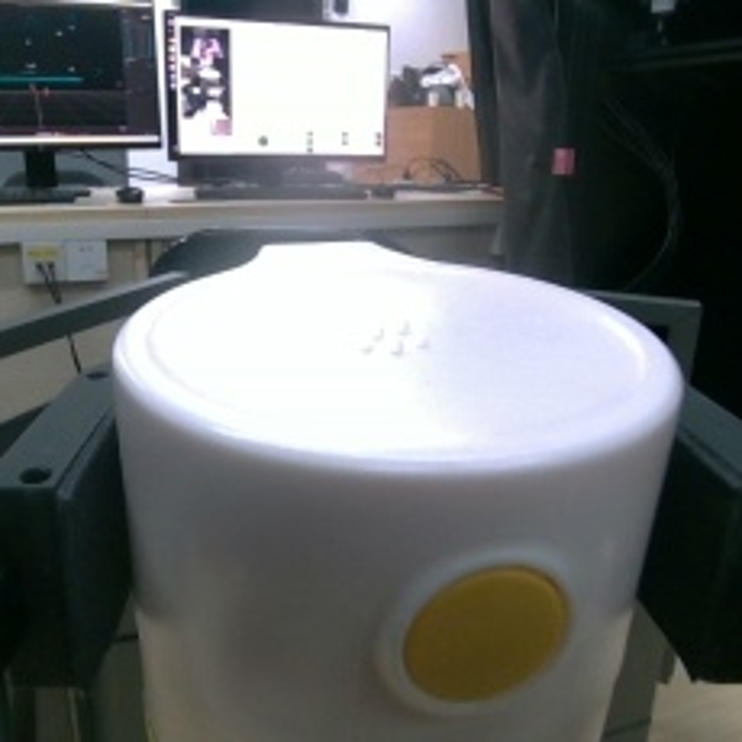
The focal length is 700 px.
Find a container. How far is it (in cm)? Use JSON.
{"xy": [391, 453], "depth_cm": 5.8}
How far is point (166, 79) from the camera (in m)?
1.77
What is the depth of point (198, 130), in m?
1.82
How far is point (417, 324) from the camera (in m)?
0.08
